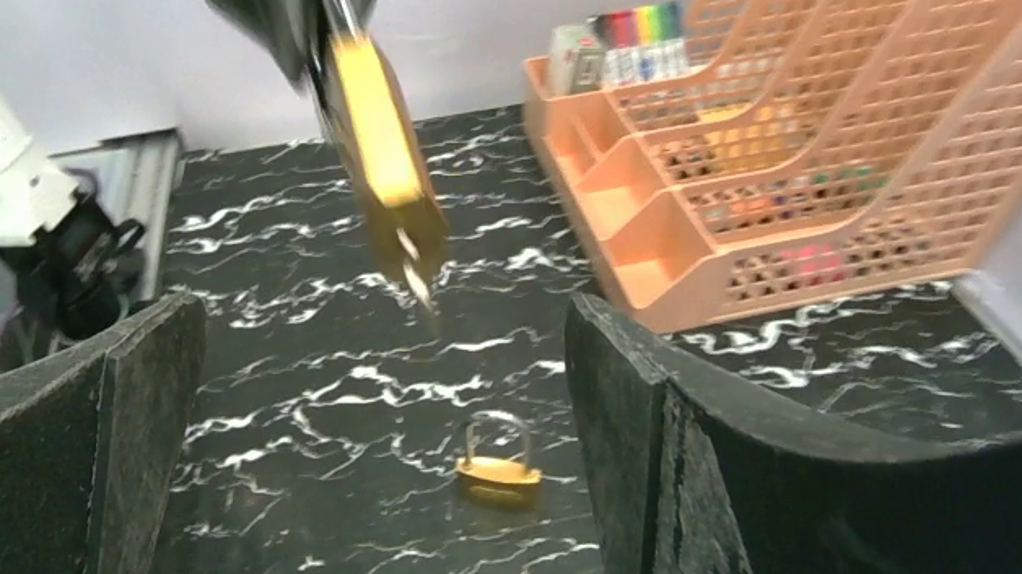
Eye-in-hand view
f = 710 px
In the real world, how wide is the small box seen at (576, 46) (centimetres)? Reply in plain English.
The small box seen at (576, 46) is roughly 5.6cm across.

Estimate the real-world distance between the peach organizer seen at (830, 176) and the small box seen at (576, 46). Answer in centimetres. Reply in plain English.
A string stretched from the peach organizer seen at (830, 176) to the small box seen at (576, 46) would measure 26.4cm.

